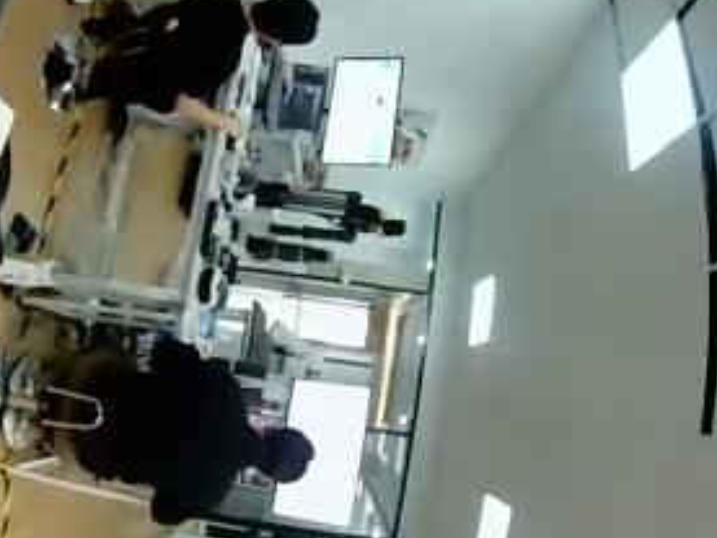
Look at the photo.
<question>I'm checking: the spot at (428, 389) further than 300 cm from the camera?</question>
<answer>yes</answer>
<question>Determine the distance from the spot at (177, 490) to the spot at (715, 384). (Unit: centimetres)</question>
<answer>That's roughly 187.2 cm.</answer>
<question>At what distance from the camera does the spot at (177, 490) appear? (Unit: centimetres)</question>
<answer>It's about 151.6 cm away.</answer>
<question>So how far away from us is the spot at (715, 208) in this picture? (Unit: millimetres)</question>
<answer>Roughly 1759 mm from the viewpoint.</answer>
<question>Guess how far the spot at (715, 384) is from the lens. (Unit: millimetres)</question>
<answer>That's 1613 mm.</answer>
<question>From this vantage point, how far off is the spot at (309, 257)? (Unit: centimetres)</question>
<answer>I'd say 543.4 cm.</answer>
